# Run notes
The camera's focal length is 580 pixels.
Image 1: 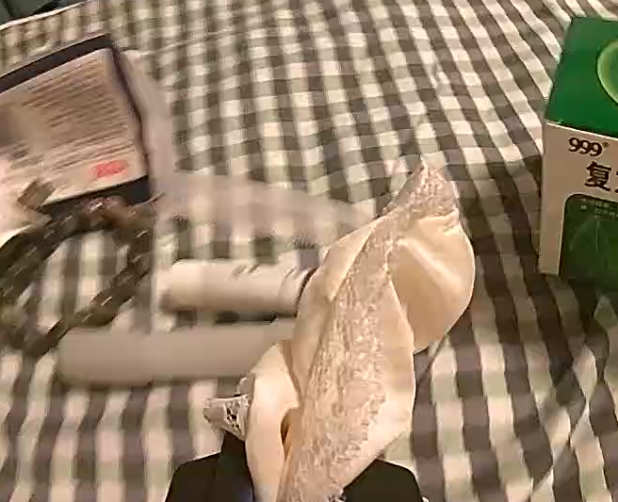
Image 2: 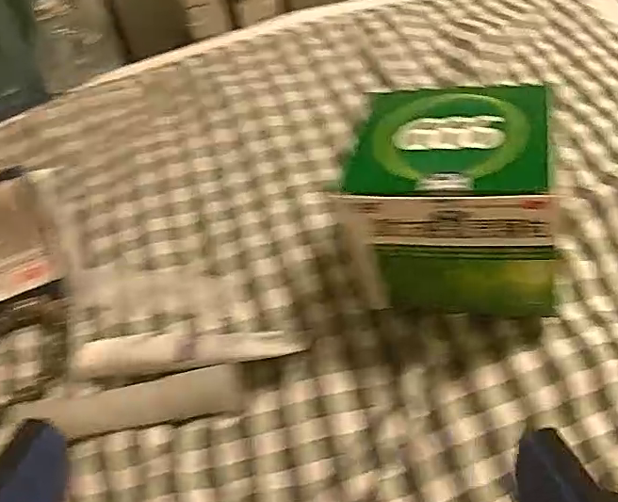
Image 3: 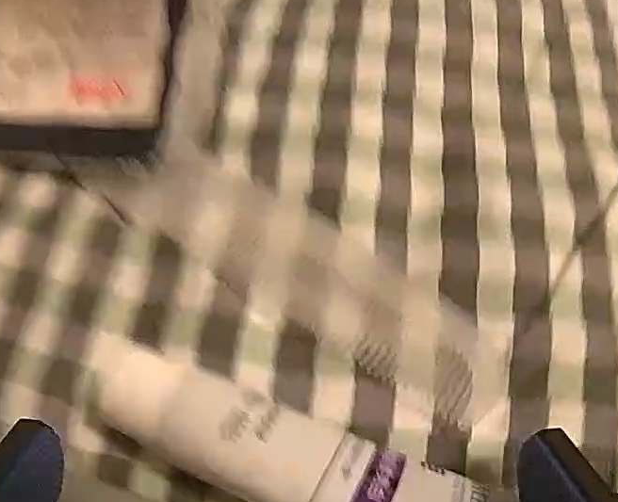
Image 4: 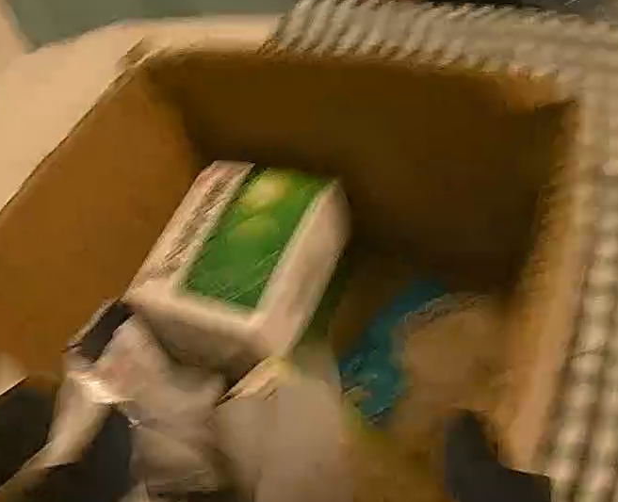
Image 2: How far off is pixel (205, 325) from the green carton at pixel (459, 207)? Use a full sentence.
The distance of the green carton at pixel (459, 207) from pixel (205, 325) is about 0.147 meters.
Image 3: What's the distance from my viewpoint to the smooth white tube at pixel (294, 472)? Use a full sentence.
Measured from the camera, the smooth white tube at pixel (294, 472) is 0.102 meters away.
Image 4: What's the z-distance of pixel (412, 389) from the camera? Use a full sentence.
The camera is separated from pixel (412, 389) by 0.277 meters.
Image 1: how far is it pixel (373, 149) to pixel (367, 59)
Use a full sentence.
From pixel (373, 149) to pixel (367, 59) it is 0.068 meters.
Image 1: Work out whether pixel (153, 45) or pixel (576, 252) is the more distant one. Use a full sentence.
Of pixel (153, 45) and pixel (576, 252), the camera is farther from pixel (153, 45).
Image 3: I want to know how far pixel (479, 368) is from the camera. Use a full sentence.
The camera depth at pixel (479, 368) is 0.127 meters.
